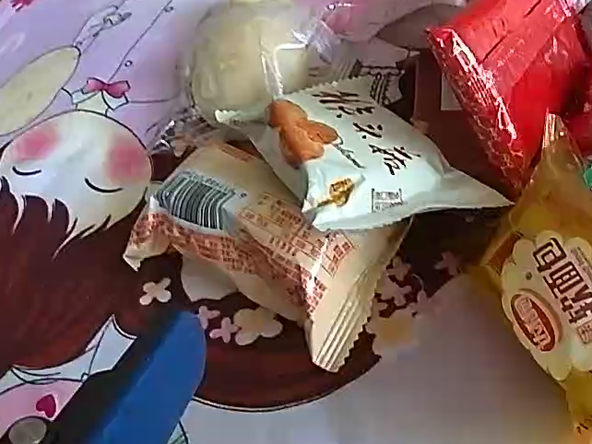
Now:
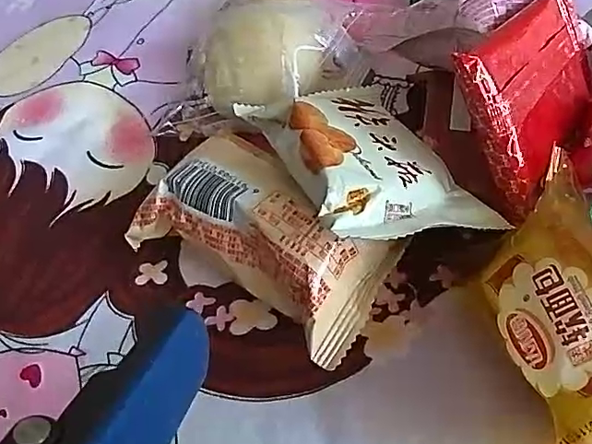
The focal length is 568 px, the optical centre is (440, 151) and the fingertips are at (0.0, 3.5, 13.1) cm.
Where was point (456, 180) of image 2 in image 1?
[450, 161]
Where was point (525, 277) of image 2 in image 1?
[525, 254]
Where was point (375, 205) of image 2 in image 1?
[360, 195]
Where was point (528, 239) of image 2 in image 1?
[526, 214]
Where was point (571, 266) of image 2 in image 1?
[573, 237]
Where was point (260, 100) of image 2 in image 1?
[243, 104]
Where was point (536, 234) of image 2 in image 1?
[533, 207]
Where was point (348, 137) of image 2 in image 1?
[328, 129]
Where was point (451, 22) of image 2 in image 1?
[429, 0]
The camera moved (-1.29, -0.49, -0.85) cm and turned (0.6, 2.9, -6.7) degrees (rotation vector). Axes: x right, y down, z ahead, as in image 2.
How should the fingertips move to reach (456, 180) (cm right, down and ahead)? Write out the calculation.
Match in image 1: (450, 161)
Lens distortion: small
With the camera's turn undone = (450, 161) rotated by (-0.6, -2.9, 6.7) degrees = (420, 166)
Parallax in x = 420 − 456 = -36 px
Pixels from centre = 420 − 440 = -20 px
Depth = (focal length × move right − pixels from centre × move ahead) / parallax = (568 × (-1.29) − (-20) × (-0.85)) / (-36) = (-732.72 − 17) / (-36) = -749.72 / (-36) = 20.8 cm
Right of the camera = (x − centre x) × depth / focal length = (456 − 440) × 20.8 / 568 = 0.6 cm
Down from the camera = (y − centre y) × depth / focal length = (180 − 151) × 20.8 / 568 = 1.1 cm
Offset = (right, down, depth) − fingertips = (0.6, 1.1, 20.8) − (0.0, 3.5, 13.1) = (0.6, -2.4, 7.7) cm
Is that point where the fingertips would close? no
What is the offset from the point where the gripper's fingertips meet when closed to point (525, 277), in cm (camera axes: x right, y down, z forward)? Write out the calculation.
Match in image 1: (525, 254)
Lens distortion: small
With the camera's turn undone = (525, 254) rotated by (-0.6, -2.9, 6.7) degrees = (483, 267)
Parallax in x = 483 − 525 = -42 px
Pixels from centre = 483 − 440 = 43 px
Depth = (focal length × move right − pixels from centre × move ahead) / parallax = (568 × (-1.29) − 43 × (-0.85)) / (-42) = (-732.72 − (-36.55)) / (-42) = -696.17 / (-42) = 16.6 cm
Right of the camera ≈ 2.6 cm
Down from the camera ≈ 3.8 cm
Offset = (right, down, depth) − fingertips = (2.6, 3.8, 16.6) − (0.0, 3.5, 13.1) = (2.6, 0.3, 3.5) cm
Is that point where the fingertips would close? no
